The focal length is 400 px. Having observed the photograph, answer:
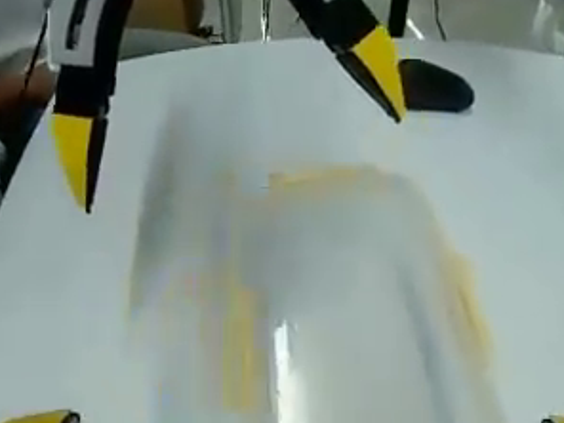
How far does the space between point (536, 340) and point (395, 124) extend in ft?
0.76

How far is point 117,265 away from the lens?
0.28 meters

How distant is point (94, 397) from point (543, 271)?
1.089 feet

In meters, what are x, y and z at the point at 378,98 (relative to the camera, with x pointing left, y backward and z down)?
(-0.048, -0.191, -0.057)

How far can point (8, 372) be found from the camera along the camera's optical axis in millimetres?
219

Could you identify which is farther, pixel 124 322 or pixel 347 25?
pixel 124 322

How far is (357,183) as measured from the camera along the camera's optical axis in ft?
1.04

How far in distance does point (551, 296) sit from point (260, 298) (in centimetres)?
21.6

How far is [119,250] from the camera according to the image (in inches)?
11.18

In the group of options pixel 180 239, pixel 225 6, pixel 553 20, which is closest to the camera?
pixel 180 239

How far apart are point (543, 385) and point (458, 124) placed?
0.26m

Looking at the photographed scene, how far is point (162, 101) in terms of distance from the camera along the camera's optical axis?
40.3 centimetres

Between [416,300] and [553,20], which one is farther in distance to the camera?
[553,20]

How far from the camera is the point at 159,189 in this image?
0.32 metres

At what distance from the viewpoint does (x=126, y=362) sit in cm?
22.9

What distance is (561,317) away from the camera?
23.4 centimetres

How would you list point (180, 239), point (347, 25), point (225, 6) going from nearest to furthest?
point (347, 25), point (180, 239), point (225, 6)

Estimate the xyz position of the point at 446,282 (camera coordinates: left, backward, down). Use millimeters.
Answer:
(-114, -259, 49)

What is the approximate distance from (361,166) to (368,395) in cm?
18.8

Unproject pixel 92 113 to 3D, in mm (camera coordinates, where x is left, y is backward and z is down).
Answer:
(85, -161, -44)

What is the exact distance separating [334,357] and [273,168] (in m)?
0.17

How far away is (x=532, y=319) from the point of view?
0.24 m

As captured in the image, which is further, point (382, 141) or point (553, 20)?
point (553, 20)
